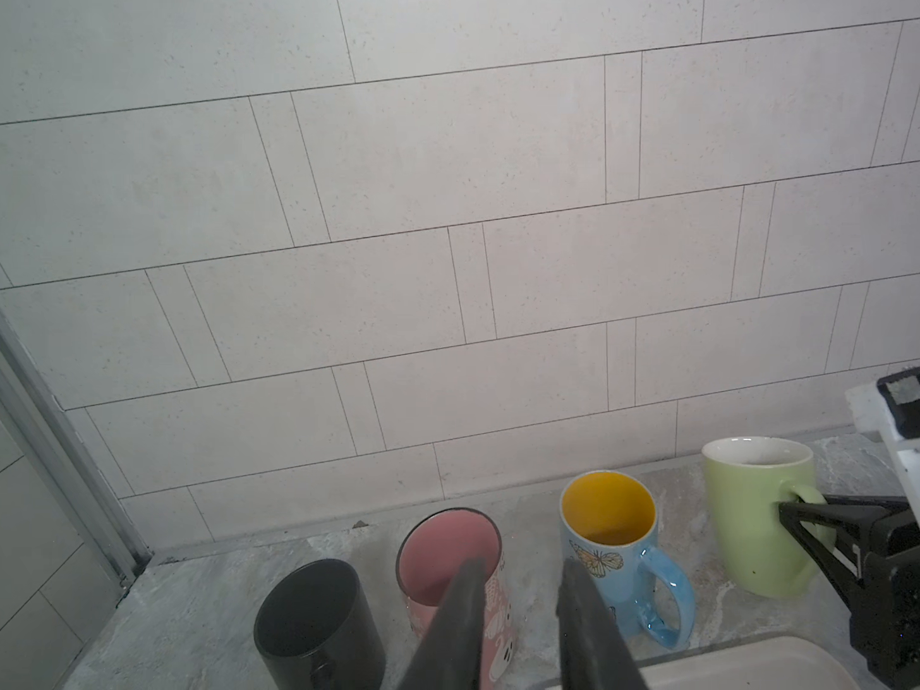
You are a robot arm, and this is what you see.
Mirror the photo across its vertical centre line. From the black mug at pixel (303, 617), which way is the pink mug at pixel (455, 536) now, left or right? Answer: left
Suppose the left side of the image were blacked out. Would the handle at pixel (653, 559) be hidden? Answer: no
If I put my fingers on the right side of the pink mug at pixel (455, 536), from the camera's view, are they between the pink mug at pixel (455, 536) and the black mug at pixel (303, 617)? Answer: no
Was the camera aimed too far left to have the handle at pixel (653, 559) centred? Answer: yes
